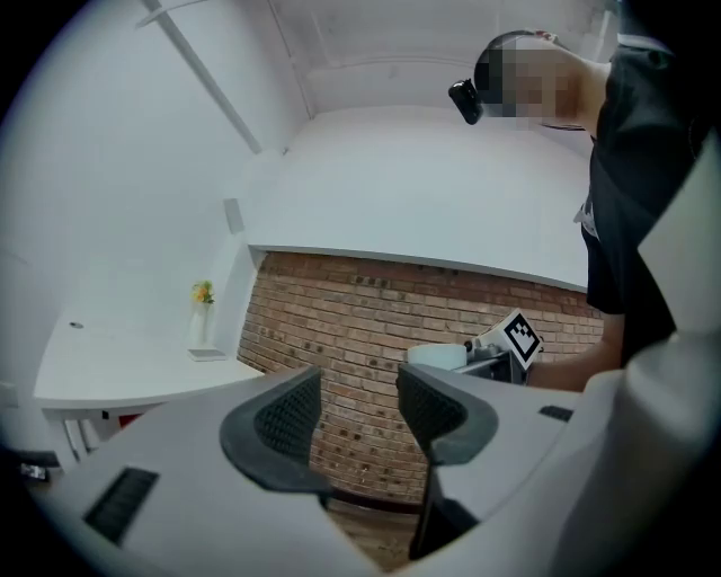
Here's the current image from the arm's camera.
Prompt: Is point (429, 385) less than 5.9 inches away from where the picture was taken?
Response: yep

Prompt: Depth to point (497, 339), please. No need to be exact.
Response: 7 inches

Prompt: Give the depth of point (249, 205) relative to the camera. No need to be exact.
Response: 35 inches

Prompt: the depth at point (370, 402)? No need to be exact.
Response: 28 inches

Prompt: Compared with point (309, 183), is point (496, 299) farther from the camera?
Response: nope

